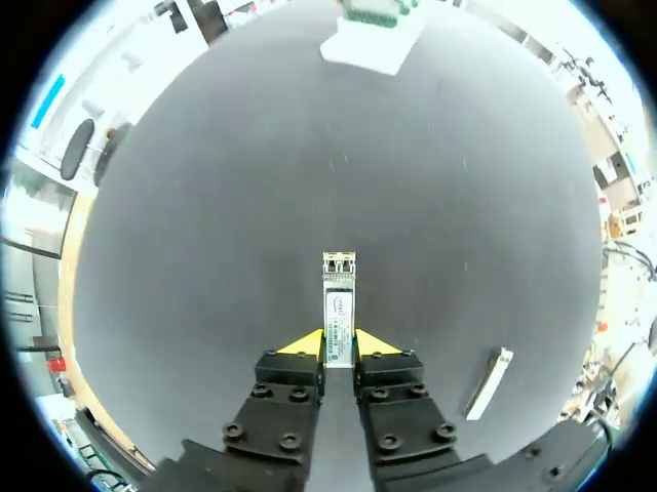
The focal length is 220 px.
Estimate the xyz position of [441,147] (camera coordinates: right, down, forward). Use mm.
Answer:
(80, -80, 139)

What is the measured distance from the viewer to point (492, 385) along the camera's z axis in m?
0.102

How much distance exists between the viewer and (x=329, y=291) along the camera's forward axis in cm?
9.8

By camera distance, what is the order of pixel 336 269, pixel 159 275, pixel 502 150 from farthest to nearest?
pixel 502 150
pixel 159 275
pixel 336 269

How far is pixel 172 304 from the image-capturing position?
0.387 ft

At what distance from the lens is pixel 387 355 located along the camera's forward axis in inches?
3.15

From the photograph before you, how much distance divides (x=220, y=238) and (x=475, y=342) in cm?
18.6

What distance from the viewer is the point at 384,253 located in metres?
0.126

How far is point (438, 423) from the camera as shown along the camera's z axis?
0.141 ft

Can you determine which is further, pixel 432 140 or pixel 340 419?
pixel 432 140

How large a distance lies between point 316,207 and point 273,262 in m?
0.042

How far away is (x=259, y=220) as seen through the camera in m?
0.128

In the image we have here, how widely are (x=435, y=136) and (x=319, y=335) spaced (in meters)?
0.162

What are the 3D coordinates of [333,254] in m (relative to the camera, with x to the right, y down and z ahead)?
(-0.002, 0.002, 0.100)

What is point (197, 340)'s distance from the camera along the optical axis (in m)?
0.115

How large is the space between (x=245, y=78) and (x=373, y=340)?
25.1cm

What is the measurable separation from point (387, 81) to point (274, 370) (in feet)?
0.749

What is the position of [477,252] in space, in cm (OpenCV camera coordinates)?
(9.6, 0.1, 12.7)

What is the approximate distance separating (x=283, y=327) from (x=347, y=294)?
1.89 inches

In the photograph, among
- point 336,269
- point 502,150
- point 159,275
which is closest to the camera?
point 336,269

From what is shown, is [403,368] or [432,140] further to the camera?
[432,140]

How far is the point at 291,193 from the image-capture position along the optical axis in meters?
0.131

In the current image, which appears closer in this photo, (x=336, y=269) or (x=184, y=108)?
(x=336, y=269)
